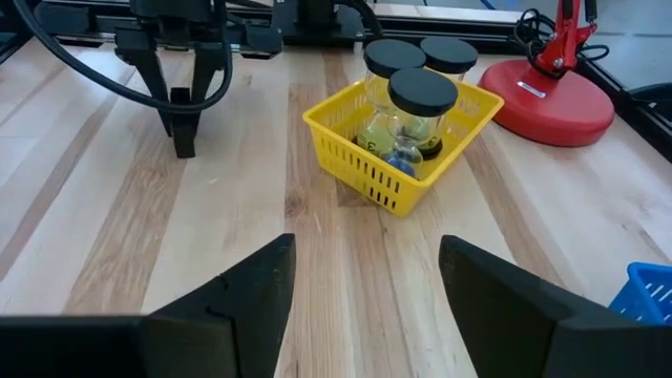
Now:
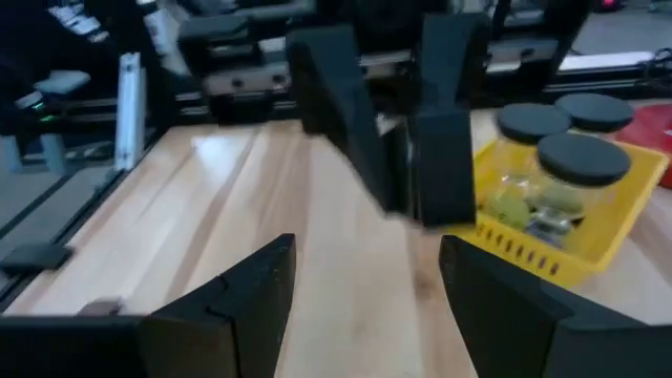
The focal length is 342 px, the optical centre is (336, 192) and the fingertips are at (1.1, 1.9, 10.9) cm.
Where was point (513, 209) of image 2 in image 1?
[380, 138]
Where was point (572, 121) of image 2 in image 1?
[426, 59]
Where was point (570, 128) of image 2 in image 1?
[424, 66]
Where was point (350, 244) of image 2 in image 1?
[231, 167]
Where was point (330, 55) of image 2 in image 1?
out of view
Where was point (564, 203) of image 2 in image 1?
[412, 131]
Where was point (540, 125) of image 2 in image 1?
[396, 60]
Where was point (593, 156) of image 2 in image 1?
[430, 89]
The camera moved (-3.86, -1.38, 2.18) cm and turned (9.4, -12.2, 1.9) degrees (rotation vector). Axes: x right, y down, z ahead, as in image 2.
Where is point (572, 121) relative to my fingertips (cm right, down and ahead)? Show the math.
In image 1: (426, 59)
Lens distortion: small
Corrected for the turn = (426, 59) rotated by (-9.4, 12.2, -1.9) degrees = (499, 108)
Parallax in x = 499 - 572 = -73 px
Pixels from centre = 499 - 336 = 163 px
Depth = (focal length * move right - pixels from centre * move ahead) / parallax = (342 * (-3.86) - 163 * 2.18) / (-73) = (-1320.12 - 355.34) / (-73) = -1675.46 / (-73) = 23.0 cm
Right of the camera ~ 16.1 cm
Down from the camera ~ -4.8 cm
Offset = (right, down, depth) - fingertips = (16.1, -4.8, 23.0) - (1.1, 1.9, 10.9) = (15.0, -6.7, 12.1) cm
If I closed now, would that point be between the fingertips? no
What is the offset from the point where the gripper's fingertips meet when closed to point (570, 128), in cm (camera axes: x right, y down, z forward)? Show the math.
In image 1: (424, 66)
Lens distortion: small
Corrected for the turn = (424, 66) rotated by (-9.4, 12.2, -1.9) degrees = (497, 115)
Parallax in x = 497 - 570 = -73 px
Pixels from centre = 497 - 336 = 161 px
Depth = (focal length * move right - pixels from centre * move ahead) / parallax = (342 * (-3.86) - 161 * 2.18) / (-73) = (-1320.12 - 350.98) / (-73) = -1671.1 / (-73) = 22.9 cm
Right of the camera = (x - centre x) * depth / focal length = (570 - 336) * 22.9 / 342 = 15.7 cm
Down from the camera = (y - centre y) * depth / focal length = (128 - 192) * 22.9 / 342 = -4.3 cm
Offset = (right, down, depth) - fingertips = (15.7, -4.3, 22.9) - (1.1, 1.9, 10.9) = (14.6, -6.2, 12.0) cm
If I closed now, would that point be between the fingertips? no
